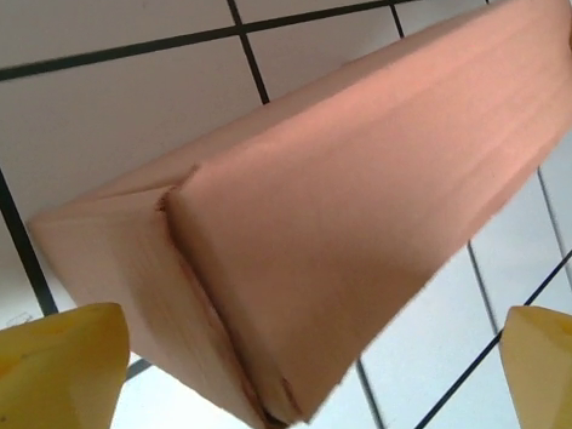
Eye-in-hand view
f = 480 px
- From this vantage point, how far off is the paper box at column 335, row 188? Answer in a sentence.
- I'd estimate 8.5 centimetres.
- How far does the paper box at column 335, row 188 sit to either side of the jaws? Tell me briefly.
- 0.3 centimetres to the right, roughly.
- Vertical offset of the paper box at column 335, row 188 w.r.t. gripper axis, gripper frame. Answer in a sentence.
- Shift 2.9 centimetres up to line up.
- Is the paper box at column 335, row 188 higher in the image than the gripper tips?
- Yes.
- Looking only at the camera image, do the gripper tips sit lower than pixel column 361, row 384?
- No.
